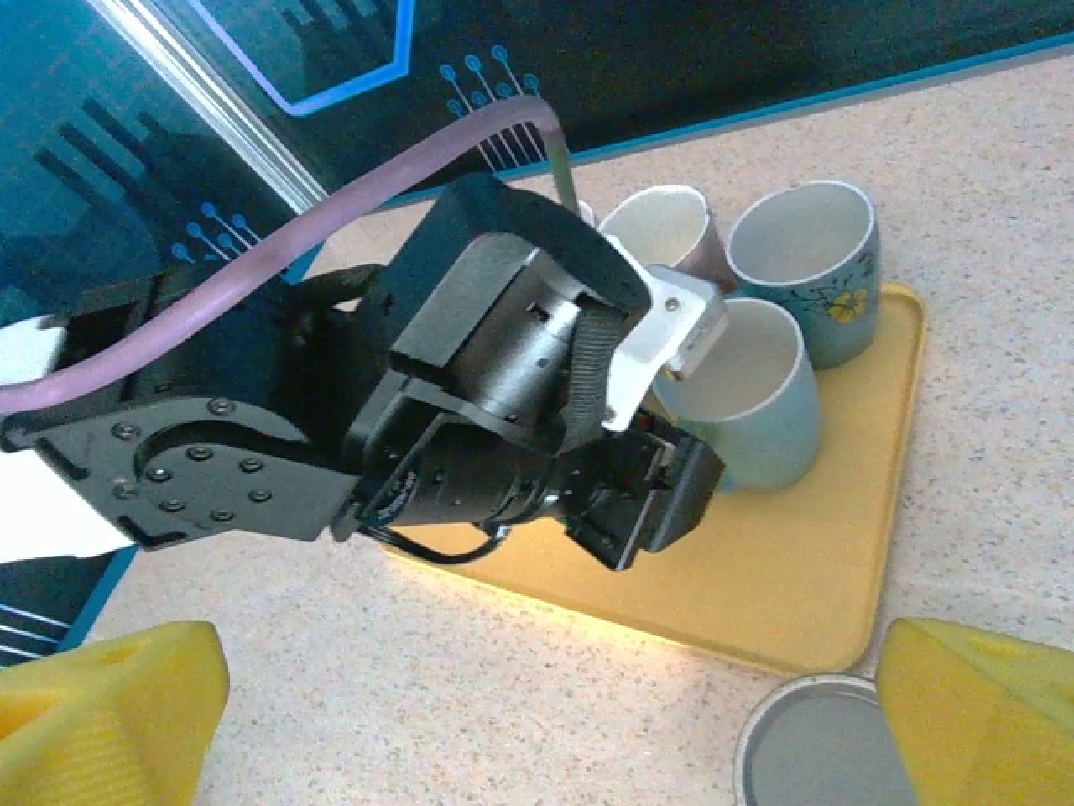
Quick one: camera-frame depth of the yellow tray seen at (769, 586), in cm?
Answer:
37.9
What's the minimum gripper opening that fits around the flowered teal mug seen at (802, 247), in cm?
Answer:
7.0
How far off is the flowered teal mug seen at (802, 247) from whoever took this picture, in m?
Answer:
0.390
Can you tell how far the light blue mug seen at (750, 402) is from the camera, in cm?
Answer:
35.1
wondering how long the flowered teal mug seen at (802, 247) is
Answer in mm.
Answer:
101
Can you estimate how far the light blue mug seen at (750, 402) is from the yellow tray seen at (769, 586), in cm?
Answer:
11.2
